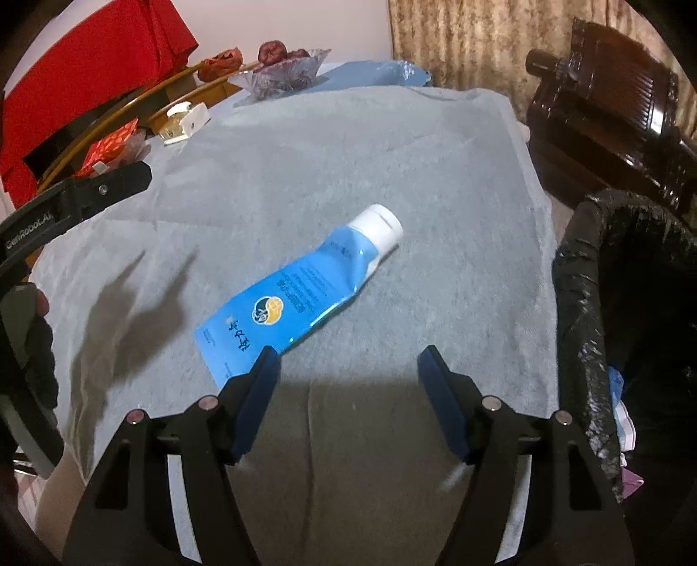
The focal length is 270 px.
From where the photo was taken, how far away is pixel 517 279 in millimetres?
122

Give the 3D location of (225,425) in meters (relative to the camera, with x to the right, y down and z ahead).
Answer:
(-0.038, 0.042, 0.067)

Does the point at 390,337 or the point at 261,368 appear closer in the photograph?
the point at 261,368

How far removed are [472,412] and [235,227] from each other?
0.207m

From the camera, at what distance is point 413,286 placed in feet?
0.469

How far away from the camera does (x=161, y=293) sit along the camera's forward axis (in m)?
0.177

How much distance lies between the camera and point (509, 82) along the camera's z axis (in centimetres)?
119.0

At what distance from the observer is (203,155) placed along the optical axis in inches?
13.18

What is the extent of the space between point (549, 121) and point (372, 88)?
35.62 inches

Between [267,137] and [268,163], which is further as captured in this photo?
[267,137]

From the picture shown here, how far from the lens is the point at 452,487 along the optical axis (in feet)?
0.269

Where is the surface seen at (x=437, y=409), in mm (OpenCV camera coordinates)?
(32, 45, 87)

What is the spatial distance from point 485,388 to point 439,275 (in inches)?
2.64

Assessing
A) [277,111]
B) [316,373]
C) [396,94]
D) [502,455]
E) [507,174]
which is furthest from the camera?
[277,111]

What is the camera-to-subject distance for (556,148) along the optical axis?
0.726m

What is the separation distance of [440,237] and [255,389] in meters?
0.135

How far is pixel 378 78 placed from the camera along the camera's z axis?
0.503 m

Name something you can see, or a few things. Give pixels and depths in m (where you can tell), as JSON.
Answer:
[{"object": "grey-blue tablecloth", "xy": [392, 153], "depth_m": 0.232}, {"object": "blue squeeze tube", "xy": [301, 292], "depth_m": 0.134}, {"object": "black bag", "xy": [580, 305]}]
